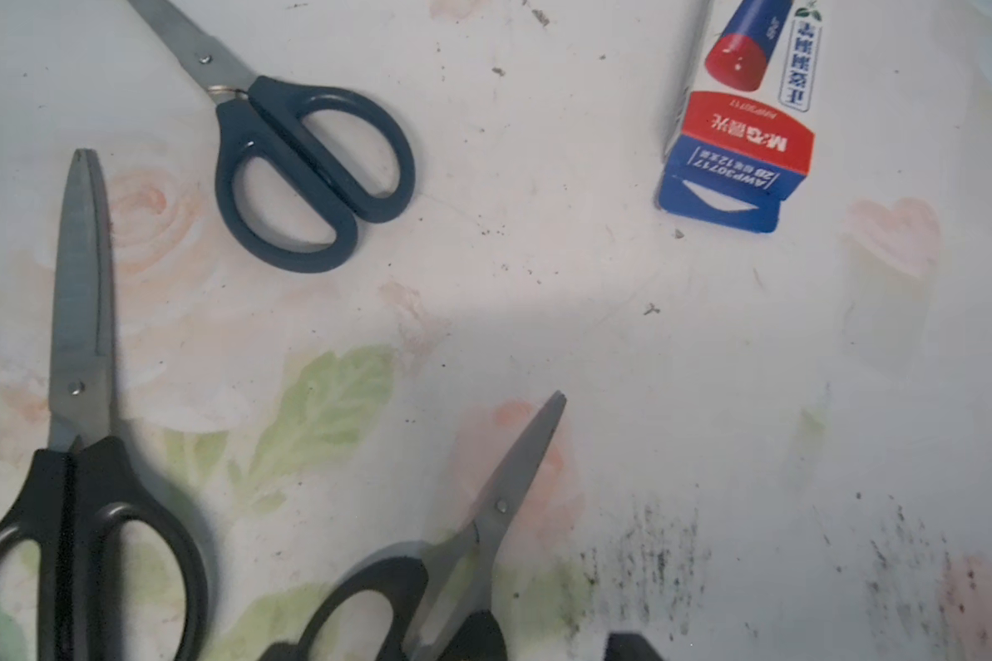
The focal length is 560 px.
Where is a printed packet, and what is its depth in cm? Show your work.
Location: (741, 147)
Edges: (709, 8), (822, 37)
Apparent size = sqrt((822 - 709)**2 + (37 - 8)**2) = 117 px
True size ~ 4.5 cm
Depth = focal length * true size / apparent size = 560 * 4.5 / 117 = 21.5 cm
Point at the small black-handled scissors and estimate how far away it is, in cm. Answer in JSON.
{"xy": [81, 497], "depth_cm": 16.0}
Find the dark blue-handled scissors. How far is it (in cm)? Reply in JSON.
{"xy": [264, 106], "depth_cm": 20.1}
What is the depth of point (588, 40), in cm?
22.9
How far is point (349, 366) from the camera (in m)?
0.183
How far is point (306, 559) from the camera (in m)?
0.166
